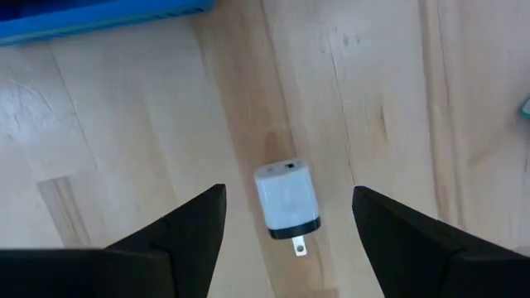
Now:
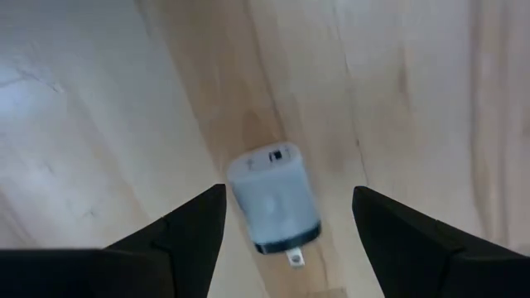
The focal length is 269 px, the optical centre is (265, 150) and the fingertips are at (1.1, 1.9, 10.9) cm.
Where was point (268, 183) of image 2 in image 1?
[283, 183]
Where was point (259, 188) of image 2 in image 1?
[275, 187]
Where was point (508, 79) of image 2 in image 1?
[454, 121]
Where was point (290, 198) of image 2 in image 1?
[298, 194]
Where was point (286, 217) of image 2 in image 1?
[294, 210]
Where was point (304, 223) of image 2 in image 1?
[307, 216]
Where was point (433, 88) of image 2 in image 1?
[403, 125]
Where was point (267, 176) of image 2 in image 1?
[282, 179]
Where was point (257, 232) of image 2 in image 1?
[272, 219]
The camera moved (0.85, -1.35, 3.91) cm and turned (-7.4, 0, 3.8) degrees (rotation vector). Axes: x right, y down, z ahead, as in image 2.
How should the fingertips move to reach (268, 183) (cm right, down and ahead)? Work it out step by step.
Match in image 1: (283, 183)
Lens distortion: small
Corrected for the turn = (283, 183) rotated by (7.4, 0, -3.8) degrees = (284, 147)
Shift in y = 147 - 183 = -36 px
Pixels from centre = 147 - 150 = -3 px
Depth = (focal length * move down - pixels from centre * move ahead) / shift = (269 * (-1.35) - (-3) * 3.91) / (-36) = (-363.15 - (-11.73)) / (-36) = -351.42 / (-36) = 9.8 cm
Right of the camera = (x - centre x) * depth / focal length = (268 - 265) * 9.8 / 269 = 0.1 cm
Down from the camera = (y - centre y) * depth / focal length = (183 - 150) * 9.8 / 269 = 1.2 cm
From the fingertips = (right, down, depth) - fingertips = (0.1, 1.2, 9.8) - (1.1, 1.9, 10.9) = (-1.0, -0.7, -1.1) cm
Is that point where the fingertips would close? maybe
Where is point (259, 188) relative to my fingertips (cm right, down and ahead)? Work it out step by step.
Match in image 1: (275, 187)
Lens distortion: small
Corrected for the turn = (275, 187) rotated by (7.4, 0, -3.8) degrees = (276, 151)
Shift in y = 151 - 188 = -37 px
Pixels from centre = 151 - 150 = 1 px
Depth = (focal length * move down - pixels from centre * move ahead) / shift = (269 * (-1.35) - 1 * 3.91) / (-37) = (-363.15 - 3.91) / (-37) = -367.06 / (-37) = 9.9 cm
Right of the camera = (x - centre x) * depth / focal length = (259 - 265) * 9.9 / 269 = -0.2 cm
Down from the camera = (y - centre y) * depth / focal length = (188 - 150) * 9.9 / 269 = 1.4 cm
From the fingertips = (right, down, depth) - fingertips = (-0.2, 1.4, 9.9) - (1.1, 1.9, 10.9) = (-1.3, -0.5, -1.0) cm
Is that point where the fingertips would close? yes
